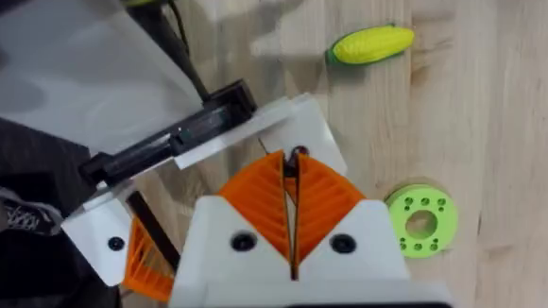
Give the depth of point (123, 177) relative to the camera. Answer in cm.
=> 20.6 centimetres
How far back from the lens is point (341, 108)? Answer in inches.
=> 15.2 inches
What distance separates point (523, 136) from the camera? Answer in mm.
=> 400 millimetres
